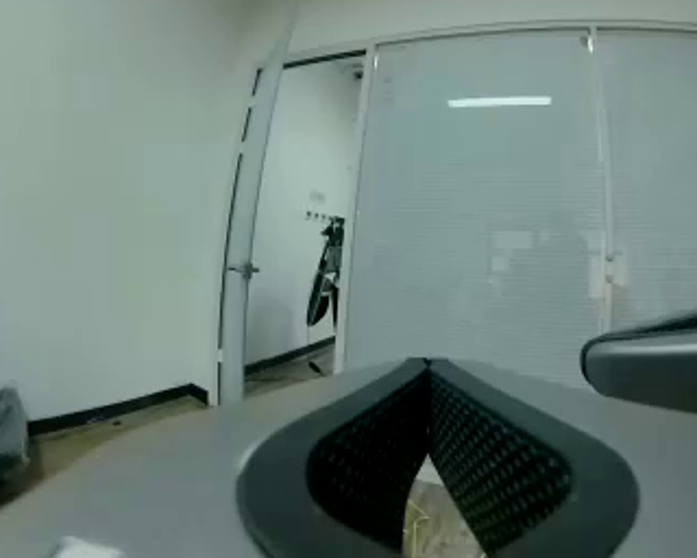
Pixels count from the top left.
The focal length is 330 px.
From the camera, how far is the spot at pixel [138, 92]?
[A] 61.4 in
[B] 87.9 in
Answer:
[A]
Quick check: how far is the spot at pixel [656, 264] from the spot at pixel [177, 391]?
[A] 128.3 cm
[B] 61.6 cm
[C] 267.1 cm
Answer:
[C]
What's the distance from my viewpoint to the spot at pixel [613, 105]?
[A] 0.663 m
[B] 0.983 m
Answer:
[B]
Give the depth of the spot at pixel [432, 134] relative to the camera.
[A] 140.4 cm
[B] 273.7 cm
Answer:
[A]
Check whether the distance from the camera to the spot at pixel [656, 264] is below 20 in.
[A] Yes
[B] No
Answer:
[B]
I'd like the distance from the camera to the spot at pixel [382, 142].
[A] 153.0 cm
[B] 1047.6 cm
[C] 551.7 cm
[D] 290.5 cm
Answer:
[A]
